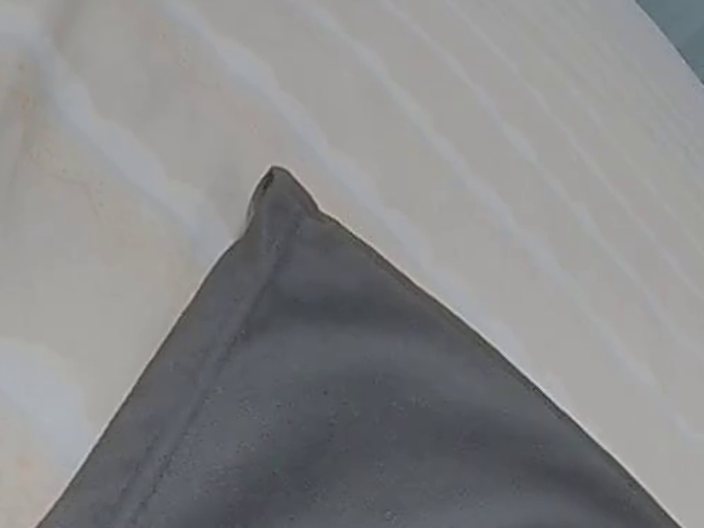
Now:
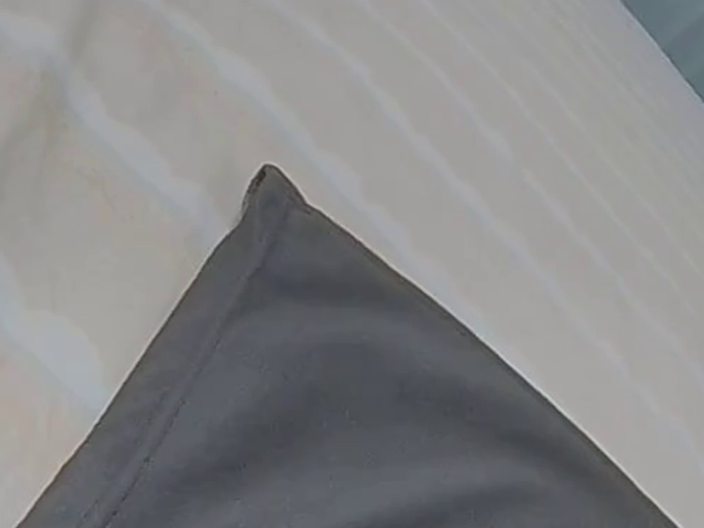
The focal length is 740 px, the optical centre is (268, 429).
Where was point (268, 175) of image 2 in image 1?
[276, 179]
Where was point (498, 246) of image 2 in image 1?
[524, 257]
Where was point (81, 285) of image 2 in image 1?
[61, 308]
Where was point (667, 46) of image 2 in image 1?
[679, 46]
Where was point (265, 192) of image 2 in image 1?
[273, 198]
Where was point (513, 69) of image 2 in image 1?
[533, 66]
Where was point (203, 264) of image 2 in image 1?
[202, 281]
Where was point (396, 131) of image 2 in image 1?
[415, 131]
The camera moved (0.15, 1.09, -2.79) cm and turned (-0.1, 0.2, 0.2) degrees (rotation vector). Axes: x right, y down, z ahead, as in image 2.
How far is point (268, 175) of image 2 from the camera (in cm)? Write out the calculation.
Match in image 1: (276, 179)
Lens distortion: too large to triangulate
Estimated depth ≈ 25.8 cm
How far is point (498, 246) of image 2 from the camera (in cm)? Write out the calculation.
Match in image 1: (524, 257)
Lens distortion: too large to triangulate
Estimated depth ≈ 34.2 cm
